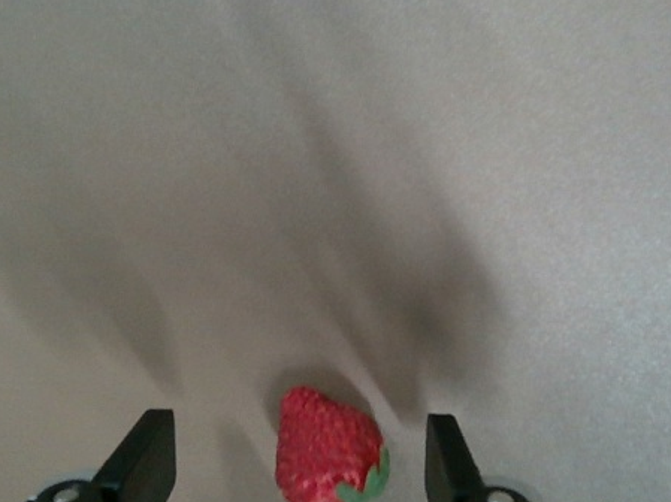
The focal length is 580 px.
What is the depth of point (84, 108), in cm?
16.8
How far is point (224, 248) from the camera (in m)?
0.169
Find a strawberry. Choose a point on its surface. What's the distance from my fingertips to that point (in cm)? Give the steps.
Where the fingertips would meet: pixel (300, 458), depth ≈ 16.4 cm
Strawberry: pixel (328, 450), depth ≈ 15.4 cm
Forward = object depth - fingertip depth = 15.4 - 16.4 = -1.0 cm
Right of the fingertips ≈ 0.8 cm
Down from the fingertips ≈ -0.6 cm
Straight-line distance = sqrt(forward^2 + right^2 + down^2) = sqrt((-1.0)^2 + 0.8^2 + (-0.6)^2) = 1.4 cm
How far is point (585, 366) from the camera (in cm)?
15.6
